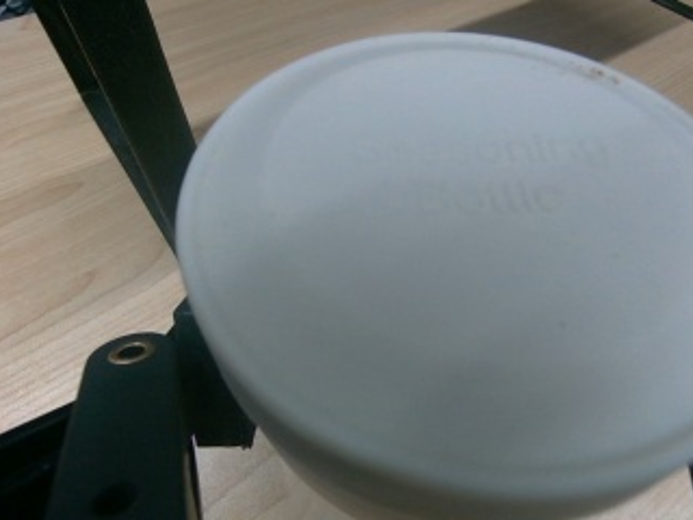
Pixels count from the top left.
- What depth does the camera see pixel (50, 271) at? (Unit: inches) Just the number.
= 8.9
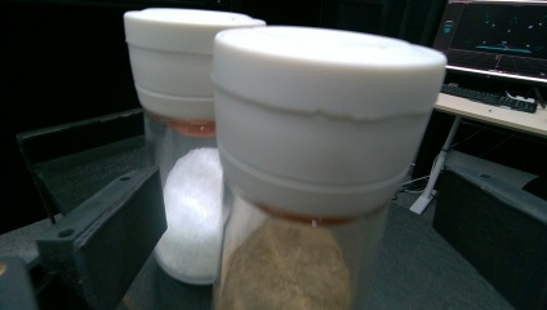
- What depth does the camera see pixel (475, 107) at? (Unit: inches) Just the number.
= 51.3
